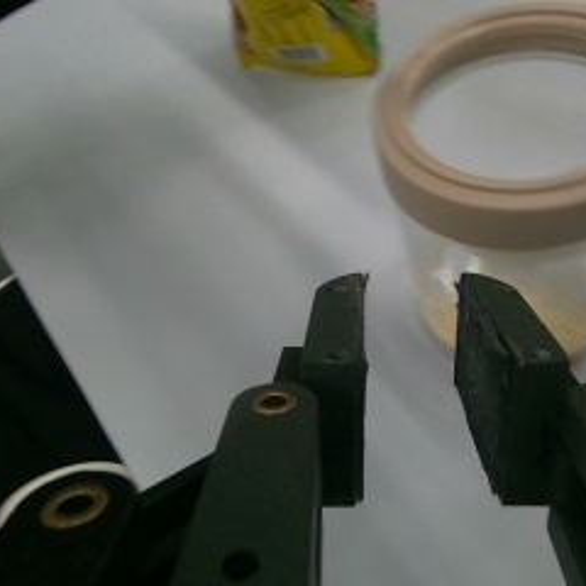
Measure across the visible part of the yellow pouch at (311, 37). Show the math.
Physical span ~ 8.3 cm
Edge pixels: (235, 37), (374, 37)
Span in the image = 374 - 235 = 139 px
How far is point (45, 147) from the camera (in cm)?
33.4
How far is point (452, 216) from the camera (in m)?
0.126
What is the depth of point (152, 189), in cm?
28.9
